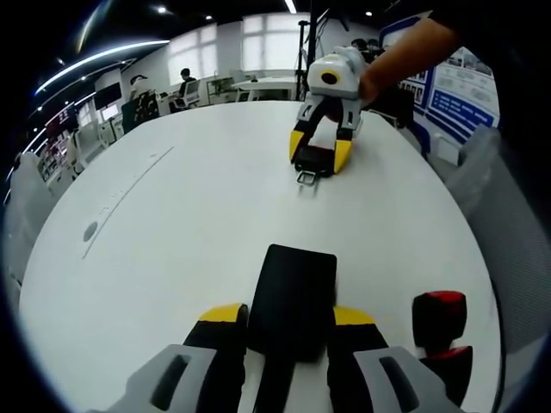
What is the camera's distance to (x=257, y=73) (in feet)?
10.12

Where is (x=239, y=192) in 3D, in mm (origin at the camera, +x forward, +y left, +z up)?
(215, 55, 34)

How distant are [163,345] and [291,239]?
150 millimetres

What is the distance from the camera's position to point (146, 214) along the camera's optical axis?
191 mm

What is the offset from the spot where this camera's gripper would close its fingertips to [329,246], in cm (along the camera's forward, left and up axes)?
(4.7, -3.7, 3.4)

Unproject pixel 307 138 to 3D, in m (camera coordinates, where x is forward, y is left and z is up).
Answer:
(0.255, -0.035, 0.124)

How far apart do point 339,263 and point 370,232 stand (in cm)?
5.3

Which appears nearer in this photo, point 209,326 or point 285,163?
point 209,326

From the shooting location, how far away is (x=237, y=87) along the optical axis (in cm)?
161.6

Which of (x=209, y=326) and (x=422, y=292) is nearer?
(x=209, y=326)

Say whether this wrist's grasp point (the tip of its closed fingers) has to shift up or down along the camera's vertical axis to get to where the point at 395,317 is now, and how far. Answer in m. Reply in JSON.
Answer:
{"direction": "down", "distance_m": 0.021}

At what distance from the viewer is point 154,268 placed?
142mm

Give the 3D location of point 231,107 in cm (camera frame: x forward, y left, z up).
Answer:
(56.2, 19.8, 41.5)

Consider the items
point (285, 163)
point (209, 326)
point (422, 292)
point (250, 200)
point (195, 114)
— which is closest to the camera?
point (209, 326)

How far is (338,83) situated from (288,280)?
0.26 m

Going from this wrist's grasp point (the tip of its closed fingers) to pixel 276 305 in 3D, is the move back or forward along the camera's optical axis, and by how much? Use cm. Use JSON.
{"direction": "back", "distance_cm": 2.1}

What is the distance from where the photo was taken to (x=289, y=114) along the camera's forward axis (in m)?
0.46

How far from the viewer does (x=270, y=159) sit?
0.27 m

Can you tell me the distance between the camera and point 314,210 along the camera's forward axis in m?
0.19

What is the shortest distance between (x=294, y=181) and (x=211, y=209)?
0.11m

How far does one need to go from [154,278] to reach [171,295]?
0.095 ft

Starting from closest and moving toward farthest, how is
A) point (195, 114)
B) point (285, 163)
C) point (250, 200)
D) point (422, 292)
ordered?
point (422, 292) → point (250, 200) → point (285, 163) → point (195, 114)

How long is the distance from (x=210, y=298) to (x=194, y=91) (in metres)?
4.06

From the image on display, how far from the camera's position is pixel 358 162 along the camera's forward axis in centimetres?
27.1

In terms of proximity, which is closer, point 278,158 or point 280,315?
point 280,315

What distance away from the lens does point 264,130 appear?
36.4cm

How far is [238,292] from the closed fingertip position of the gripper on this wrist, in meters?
0.04
